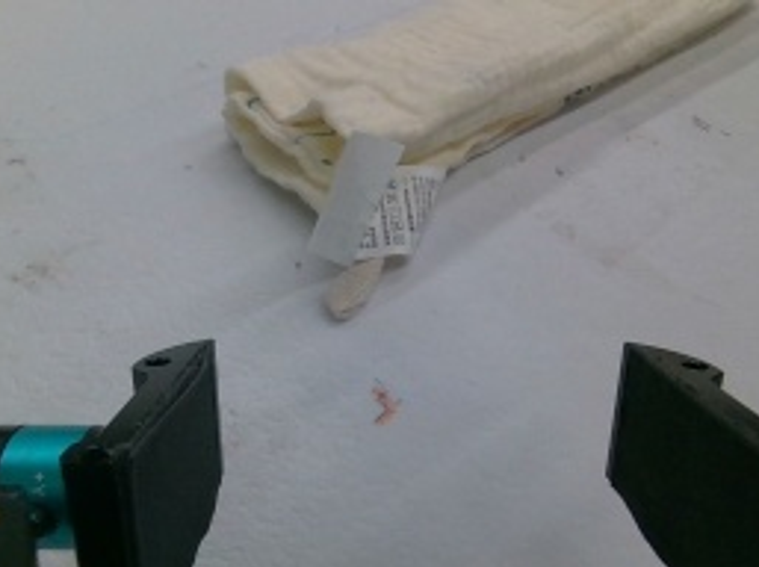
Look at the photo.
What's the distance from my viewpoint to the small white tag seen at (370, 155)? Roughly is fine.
About 14 cm
